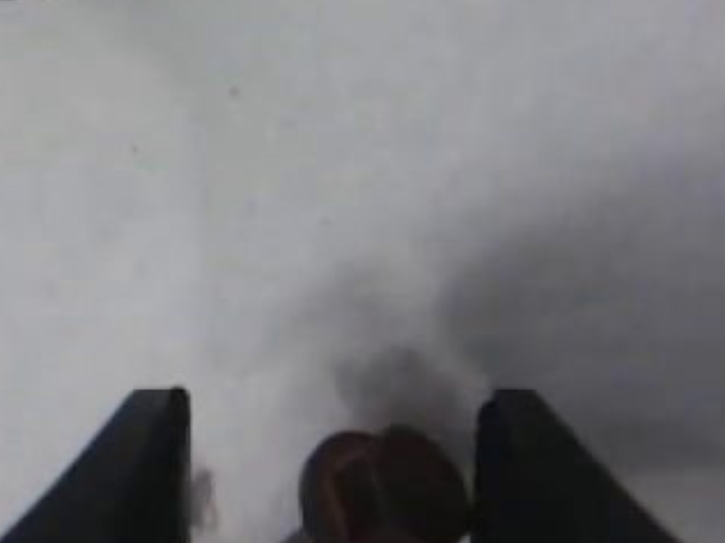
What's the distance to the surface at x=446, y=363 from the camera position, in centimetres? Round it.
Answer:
Somewhere near 13 cm.
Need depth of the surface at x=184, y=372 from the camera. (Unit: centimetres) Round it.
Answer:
11 cm.
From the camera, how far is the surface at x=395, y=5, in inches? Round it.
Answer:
4 in or so.
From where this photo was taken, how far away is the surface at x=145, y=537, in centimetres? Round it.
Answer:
It's 9 cm away.
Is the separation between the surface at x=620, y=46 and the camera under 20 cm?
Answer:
yep
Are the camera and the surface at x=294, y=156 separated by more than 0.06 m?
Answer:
yep
